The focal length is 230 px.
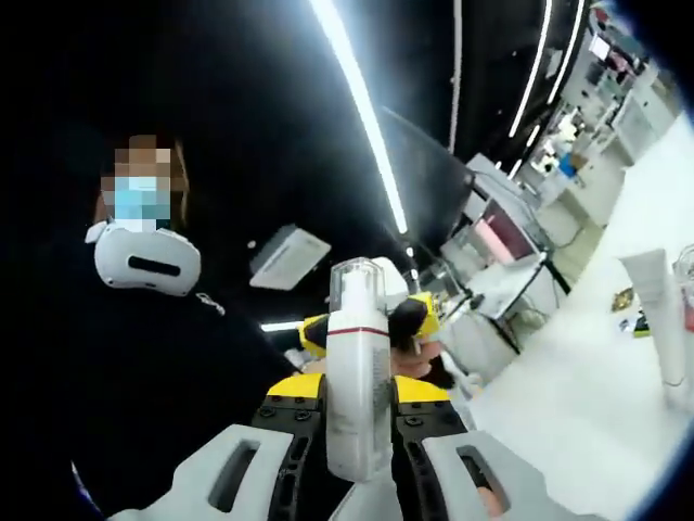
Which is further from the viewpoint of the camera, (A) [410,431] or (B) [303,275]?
(B) [303,275]

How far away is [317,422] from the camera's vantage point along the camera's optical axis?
66 mm

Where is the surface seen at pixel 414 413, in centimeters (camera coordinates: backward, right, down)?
(-7.4, 2.1, 5.4)

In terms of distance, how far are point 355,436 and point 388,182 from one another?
123.47 inches

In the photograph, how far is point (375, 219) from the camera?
156.24 inches

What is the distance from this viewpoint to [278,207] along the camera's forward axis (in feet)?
8.225

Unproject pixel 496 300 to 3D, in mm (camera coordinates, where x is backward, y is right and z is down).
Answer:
(-683, 463, 101)

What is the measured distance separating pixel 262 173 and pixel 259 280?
54.66 inches

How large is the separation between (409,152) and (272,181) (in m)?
1.926

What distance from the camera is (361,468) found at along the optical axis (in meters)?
0.075

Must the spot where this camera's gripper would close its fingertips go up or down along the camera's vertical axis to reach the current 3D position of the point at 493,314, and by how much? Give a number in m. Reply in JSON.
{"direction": "down", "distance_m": 0.075}

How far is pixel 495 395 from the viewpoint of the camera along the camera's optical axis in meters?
0.413

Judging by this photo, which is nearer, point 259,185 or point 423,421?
point 423,421

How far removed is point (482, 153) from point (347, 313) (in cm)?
596.2

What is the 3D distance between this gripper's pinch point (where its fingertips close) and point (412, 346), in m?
0.108

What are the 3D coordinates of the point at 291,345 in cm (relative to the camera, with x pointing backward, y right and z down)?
(-555.2, -181.3, 195.2)

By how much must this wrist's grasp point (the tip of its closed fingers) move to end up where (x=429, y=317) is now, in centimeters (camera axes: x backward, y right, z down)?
(-5.9, 4.8, -1.5)

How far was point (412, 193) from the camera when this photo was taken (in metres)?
1.047

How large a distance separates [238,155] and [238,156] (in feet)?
0.038

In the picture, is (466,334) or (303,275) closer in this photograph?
(466,334)

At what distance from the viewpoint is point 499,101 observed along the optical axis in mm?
3003

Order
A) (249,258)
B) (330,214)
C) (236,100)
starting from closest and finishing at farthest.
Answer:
(236,100)
(249,258)
(330,214)

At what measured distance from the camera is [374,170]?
2.976m

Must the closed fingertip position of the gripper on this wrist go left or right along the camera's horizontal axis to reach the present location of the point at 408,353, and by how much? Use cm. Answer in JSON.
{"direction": "right", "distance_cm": 3.9}

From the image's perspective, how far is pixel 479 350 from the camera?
1.558 meters

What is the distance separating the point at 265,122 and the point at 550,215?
3.969 m

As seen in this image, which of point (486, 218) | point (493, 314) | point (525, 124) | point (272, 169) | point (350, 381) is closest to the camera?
point (350, 381)
